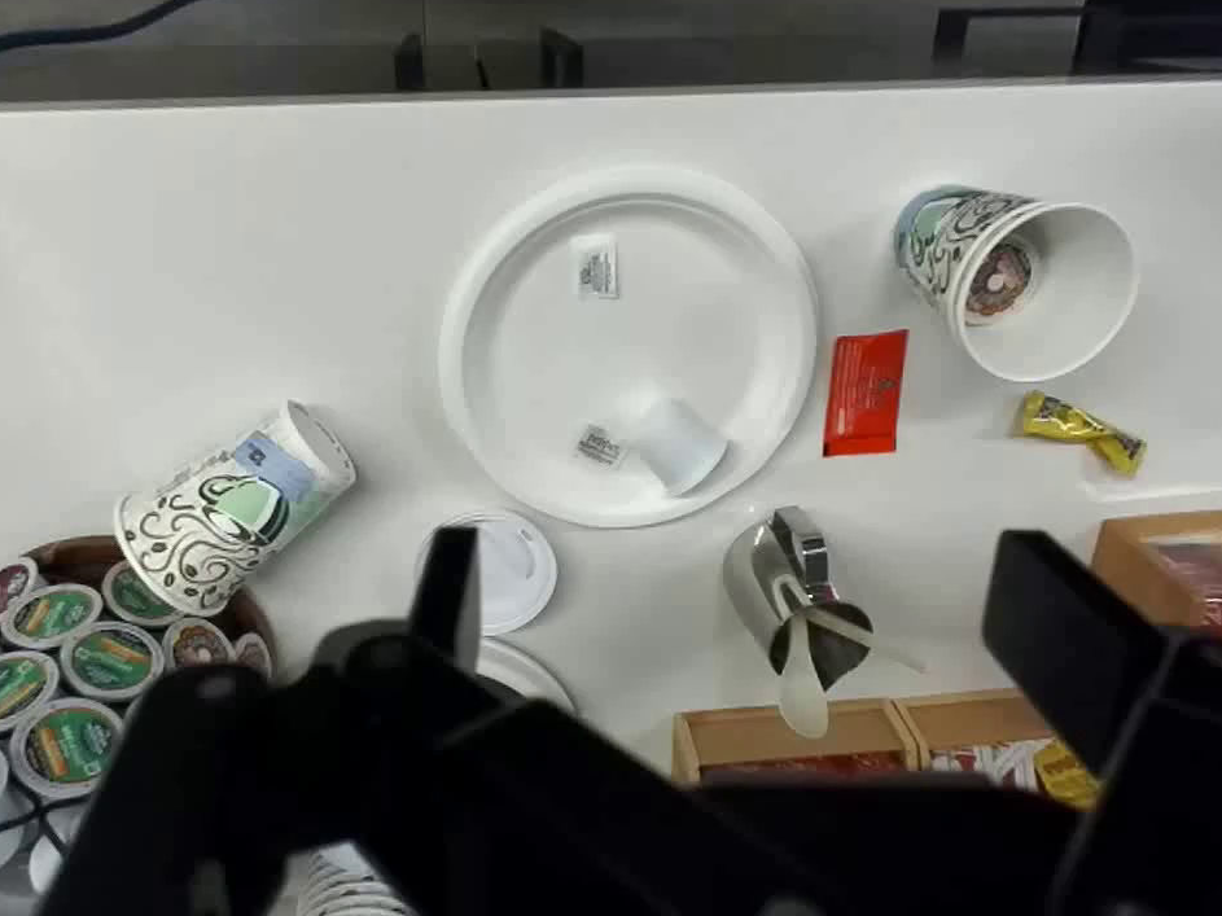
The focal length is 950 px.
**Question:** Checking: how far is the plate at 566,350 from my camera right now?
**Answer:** 56.9 centimetres.

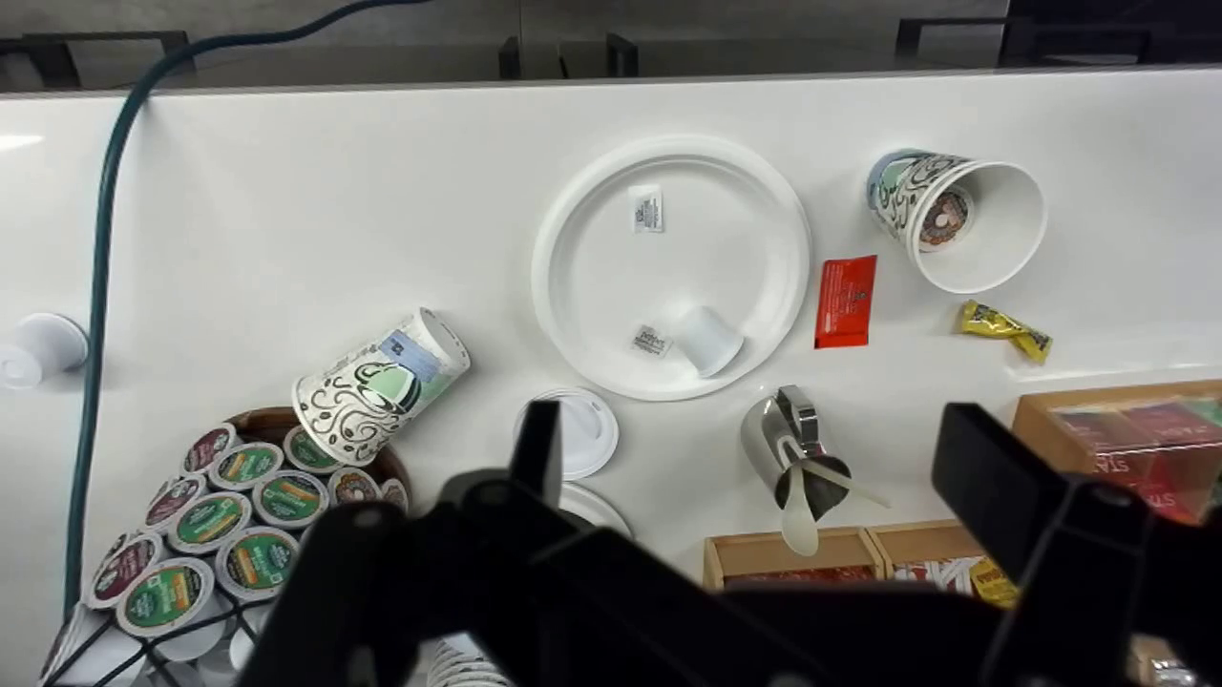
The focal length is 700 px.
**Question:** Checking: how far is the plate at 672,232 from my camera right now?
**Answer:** 55.8 centimetres.

